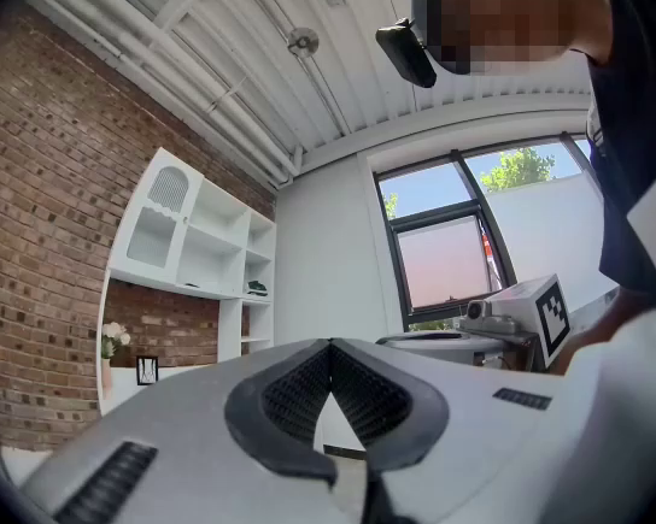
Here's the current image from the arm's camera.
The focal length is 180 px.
Input: depth from camera for pixel <474, 202>
Give it in metres. Answer in a sentence.
Output: Pixel <474, 202> has a depth from the camera of 1.37 m.
Input: Camera-to-pixel <182, 325> range? Give it in metres. Answer in a sentence.
Output: The depth at pixel <182, 325> is 0.98 m.
Input: need distance pixel <345, 265> to pixel <393, 186>
Give it in metres. Answer in a sentence.
Output: From pixel <345, 265> to pixel <393, 186> it is 1.13 m.
